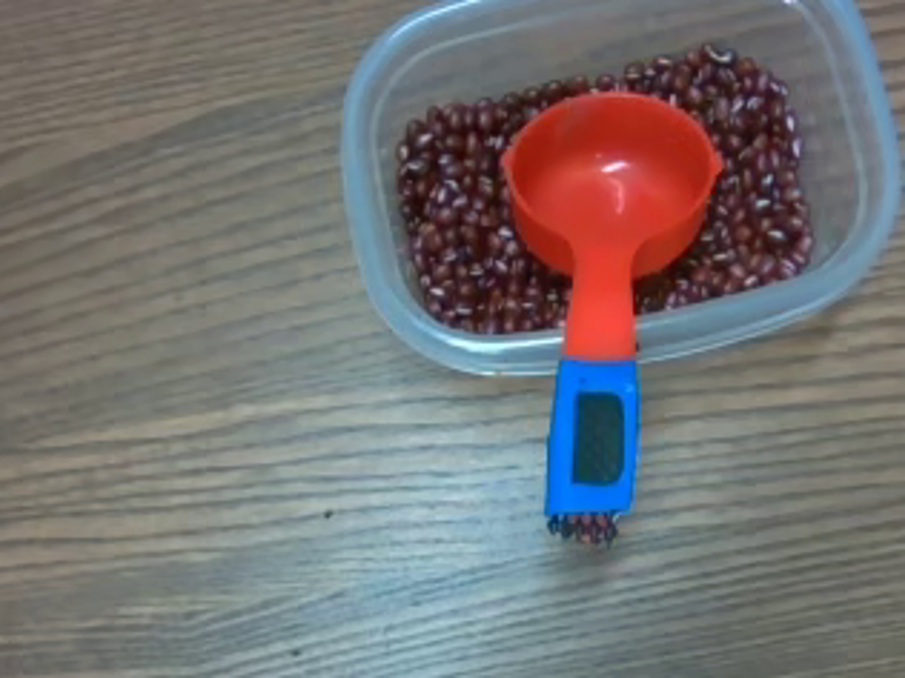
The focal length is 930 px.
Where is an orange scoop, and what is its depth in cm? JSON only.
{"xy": [611, 161], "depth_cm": 31.6}
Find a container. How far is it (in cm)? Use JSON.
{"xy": [559, 24], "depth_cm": 29.1}
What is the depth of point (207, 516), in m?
0.343
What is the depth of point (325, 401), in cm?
34.5
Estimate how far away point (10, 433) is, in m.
0.352
